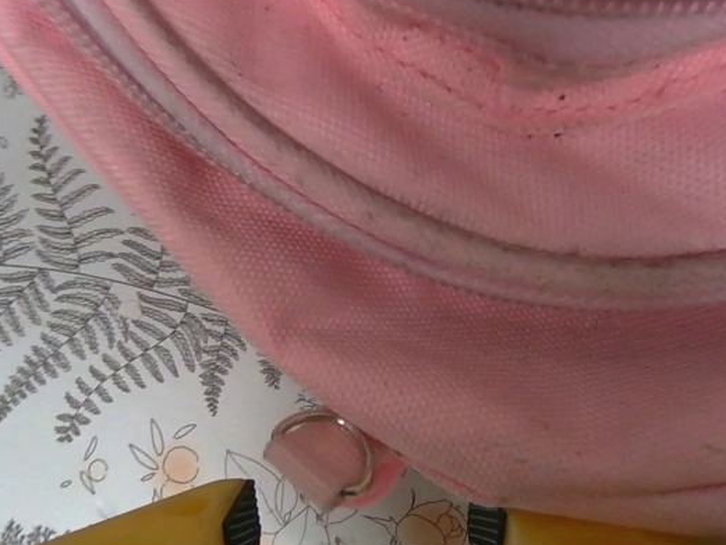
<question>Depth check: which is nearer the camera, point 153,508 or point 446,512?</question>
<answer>point 153,508</answer>
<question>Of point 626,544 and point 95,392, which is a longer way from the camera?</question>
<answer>point 95,392</answer>
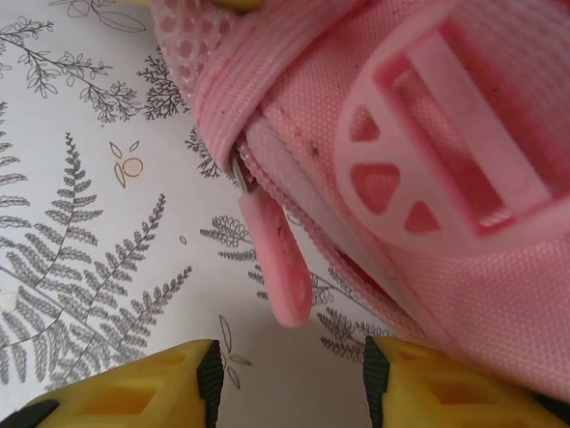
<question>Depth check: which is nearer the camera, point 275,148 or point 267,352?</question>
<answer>point 275,148</answer>
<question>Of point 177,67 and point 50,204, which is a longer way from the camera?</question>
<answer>point 50,204</answer>
